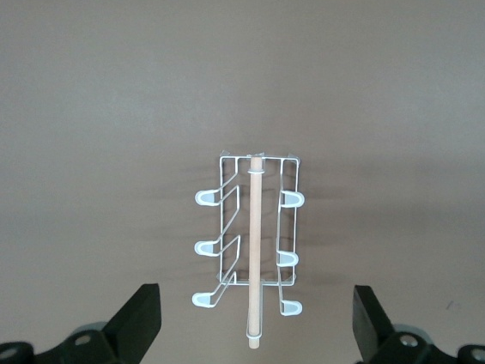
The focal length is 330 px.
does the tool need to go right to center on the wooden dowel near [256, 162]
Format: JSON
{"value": false}
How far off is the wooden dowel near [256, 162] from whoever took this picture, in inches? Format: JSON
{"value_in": 15.6}
